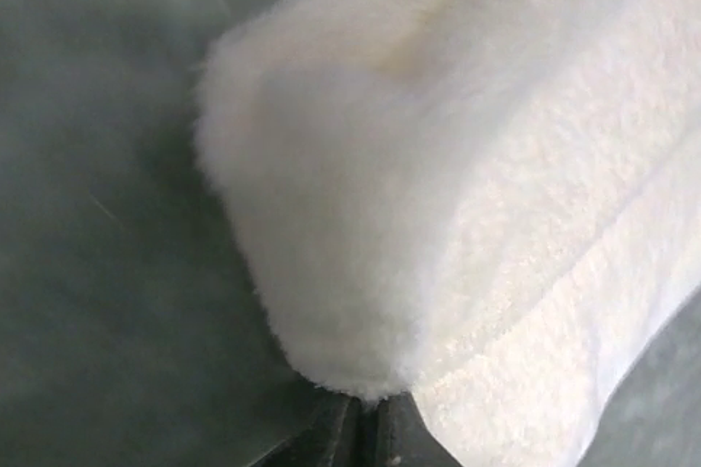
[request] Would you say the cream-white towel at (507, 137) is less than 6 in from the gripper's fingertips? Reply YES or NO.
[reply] YES
